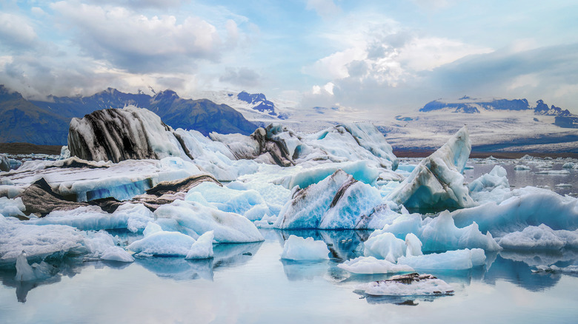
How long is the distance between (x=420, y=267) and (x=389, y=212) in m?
3.84

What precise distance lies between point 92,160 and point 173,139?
3781 millimetres

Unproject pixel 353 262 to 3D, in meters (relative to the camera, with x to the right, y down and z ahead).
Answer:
(0.93, 1.45, 6.00)

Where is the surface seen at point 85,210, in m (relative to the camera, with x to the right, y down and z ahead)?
(-4.73, 1.13, 9.75)

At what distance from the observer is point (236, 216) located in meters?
8.42

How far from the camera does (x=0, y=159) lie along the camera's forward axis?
2173 cm

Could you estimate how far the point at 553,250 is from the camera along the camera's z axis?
23.1 feet

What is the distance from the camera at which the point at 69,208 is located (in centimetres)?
991

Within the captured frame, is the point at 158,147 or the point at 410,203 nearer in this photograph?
the point at 410,203

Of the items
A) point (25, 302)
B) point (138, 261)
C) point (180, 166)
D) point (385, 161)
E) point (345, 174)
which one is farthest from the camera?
point (385, 161)

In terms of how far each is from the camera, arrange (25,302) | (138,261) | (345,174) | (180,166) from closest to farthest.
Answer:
(25,302) → (138,261) → (345,174) → (180,166)

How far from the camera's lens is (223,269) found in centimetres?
594

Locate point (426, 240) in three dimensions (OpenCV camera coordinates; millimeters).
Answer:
(2335, 1341, 7129)

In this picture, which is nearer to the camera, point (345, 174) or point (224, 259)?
point (224, 259)

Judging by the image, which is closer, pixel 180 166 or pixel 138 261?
pixel 138 261

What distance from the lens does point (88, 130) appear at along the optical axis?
1739 centimetres

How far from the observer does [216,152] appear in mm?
22969

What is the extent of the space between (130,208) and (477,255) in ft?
24.8

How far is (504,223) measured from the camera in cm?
778

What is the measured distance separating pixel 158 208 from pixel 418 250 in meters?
4.73

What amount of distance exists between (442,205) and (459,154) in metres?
2.56

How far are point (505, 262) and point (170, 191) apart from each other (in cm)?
903

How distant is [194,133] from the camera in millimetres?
25844
